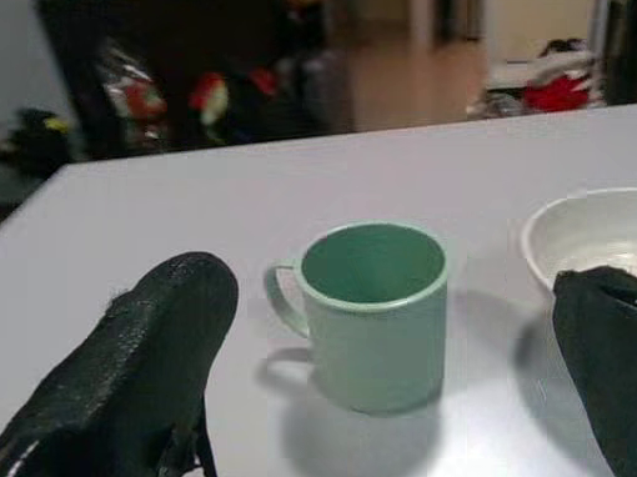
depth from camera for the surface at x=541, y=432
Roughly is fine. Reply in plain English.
Close to 259 mm.
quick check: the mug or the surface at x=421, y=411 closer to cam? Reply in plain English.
The mug is closer.
